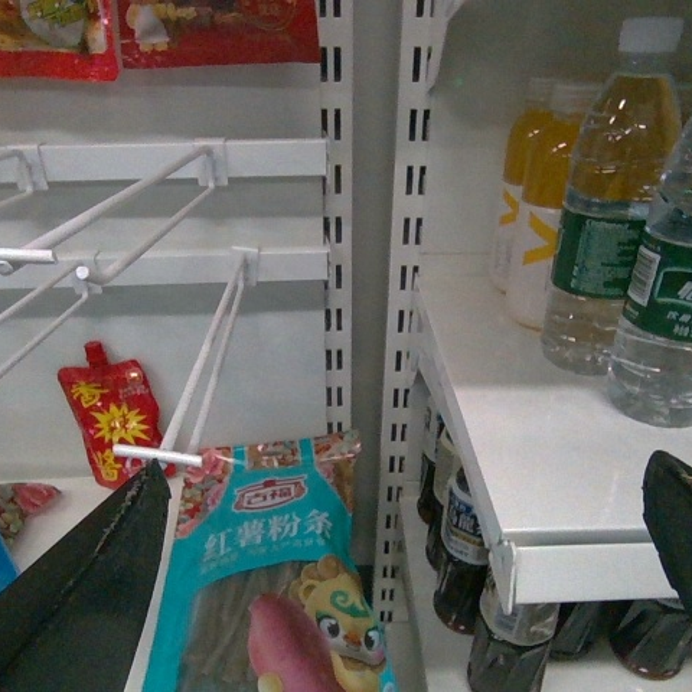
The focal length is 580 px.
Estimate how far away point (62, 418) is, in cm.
63.3
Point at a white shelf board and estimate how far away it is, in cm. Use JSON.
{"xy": [554, 460], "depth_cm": 33.5}
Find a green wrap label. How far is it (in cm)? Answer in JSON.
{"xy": [688, 291], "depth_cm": 31.4}
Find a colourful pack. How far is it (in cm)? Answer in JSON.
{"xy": [265, 609], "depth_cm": 46.6}
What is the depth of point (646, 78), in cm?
33.4
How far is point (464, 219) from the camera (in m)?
0.557
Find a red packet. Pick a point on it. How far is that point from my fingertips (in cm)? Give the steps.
Where the fingertips would meet: pixel (404, 492), depth: about 10.0 cm
Red packet: pixel (114, 407), depth: about 61.4 cm
Ahead = object depth - fingertip depth = 61.4 - 10.0 = 51.4 cm
Right of the fingertips: about -26.4 cm
Down from the fingertips: about 2.6 cm
Distance = sqrt(ahead^2 + right^2 + down^2) = sqrt(51.4^2 + (-26.4)^2 + 2.6^2) = 57.8 cm
